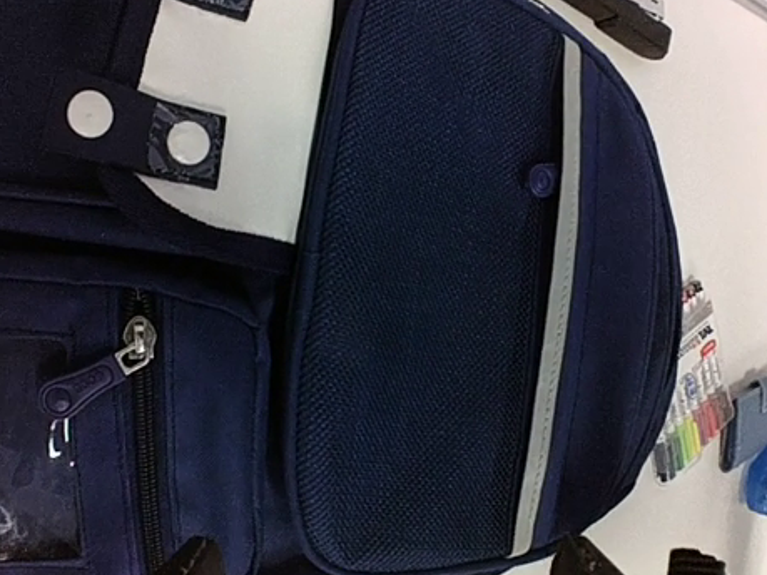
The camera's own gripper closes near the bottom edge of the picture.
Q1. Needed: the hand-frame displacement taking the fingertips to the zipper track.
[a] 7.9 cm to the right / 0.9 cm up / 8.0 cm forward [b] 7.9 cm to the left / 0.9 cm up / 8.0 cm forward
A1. [b] 7.9 cm to the left / 0.9 cm up / 8.0 cm forward

